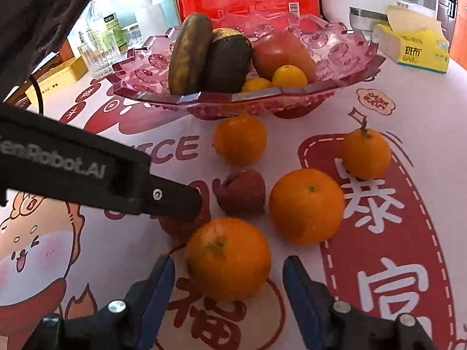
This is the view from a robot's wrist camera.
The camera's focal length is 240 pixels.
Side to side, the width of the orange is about forty-two millimetres.
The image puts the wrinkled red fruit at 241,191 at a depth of one hundred forty-three millimetres.
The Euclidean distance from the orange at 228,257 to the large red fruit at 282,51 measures one hundred ninety-one millimetres.
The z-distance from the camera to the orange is one hundred eight millimetres.
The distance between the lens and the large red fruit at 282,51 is one hundred eighty-nine millimetres.
